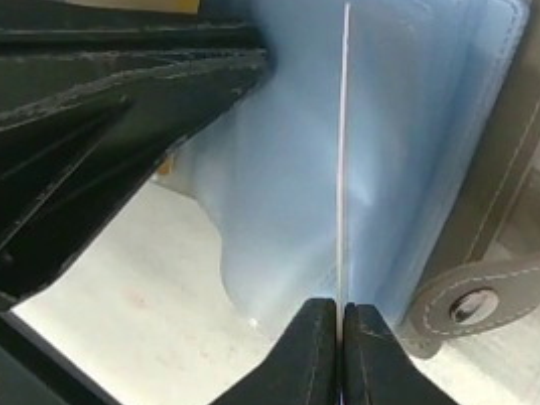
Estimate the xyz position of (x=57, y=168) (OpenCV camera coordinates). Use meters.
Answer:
(-0.043, -0.007, 0.169)

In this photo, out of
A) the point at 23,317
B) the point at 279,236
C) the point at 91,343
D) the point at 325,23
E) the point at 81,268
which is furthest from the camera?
the point at 23,317

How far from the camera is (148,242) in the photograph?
26.9cm

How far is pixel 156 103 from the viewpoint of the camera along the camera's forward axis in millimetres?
175

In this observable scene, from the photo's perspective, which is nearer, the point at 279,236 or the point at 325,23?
the point at 325,23

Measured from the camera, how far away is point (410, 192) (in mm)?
173

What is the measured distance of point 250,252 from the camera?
0.707 ft

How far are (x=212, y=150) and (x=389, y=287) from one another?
0.196 ft

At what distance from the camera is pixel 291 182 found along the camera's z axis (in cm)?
19.5

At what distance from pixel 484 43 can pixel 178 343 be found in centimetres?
17.6

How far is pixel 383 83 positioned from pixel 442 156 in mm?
20

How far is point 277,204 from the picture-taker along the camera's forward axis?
20.1 cm

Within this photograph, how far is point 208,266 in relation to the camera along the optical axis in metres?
0.254

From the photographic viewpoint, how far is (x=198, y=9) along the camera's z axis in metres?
0.187

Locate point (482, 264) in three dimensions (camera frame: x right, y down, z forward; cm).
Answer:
(4.5, 1.3, 16.5)

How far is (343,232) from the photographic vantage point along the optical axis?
18.7cm

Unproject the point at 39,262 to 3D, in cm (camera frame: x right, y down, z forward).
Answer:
(-5.2, 1.4, 18.6)

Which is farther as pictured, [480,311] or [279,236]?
[279,236]

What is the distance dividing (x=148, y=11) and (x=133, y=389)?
0.190 m

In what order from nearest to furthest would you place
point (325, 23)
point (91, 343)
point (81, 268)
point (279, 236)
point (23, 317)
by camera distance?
1. point (325, 23)
2. point (279, 236)
3. point (81, 268)
4. point (91, 343)
5. point (23, 317)

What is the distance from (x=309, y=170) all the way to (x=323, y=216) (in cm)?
1.2

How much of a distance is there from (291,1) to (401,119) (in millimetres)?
36

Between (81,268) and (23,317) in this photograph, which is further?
(23,317)
